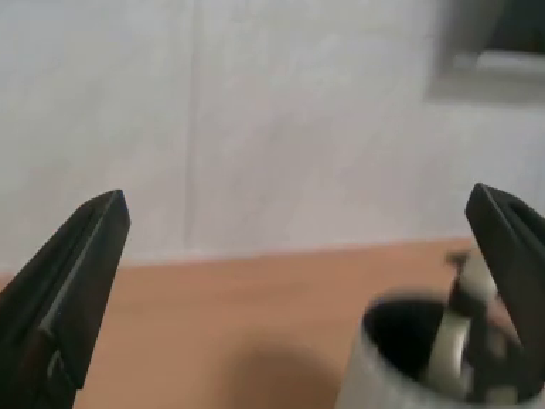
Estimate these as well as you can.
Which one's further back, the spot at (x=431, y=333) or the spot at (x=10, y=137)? the spot at (x=10, y=137)
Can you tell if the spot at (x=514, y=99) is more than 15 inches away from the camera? yes
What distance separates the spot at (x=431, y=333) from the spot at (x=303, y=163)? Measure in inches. around 17.4 inches
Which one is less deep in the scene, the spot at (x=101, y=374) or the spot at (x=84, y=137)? the spot at (x=101, y=374)
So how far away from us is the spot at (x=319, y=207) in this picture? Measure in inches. around 32.4 inches
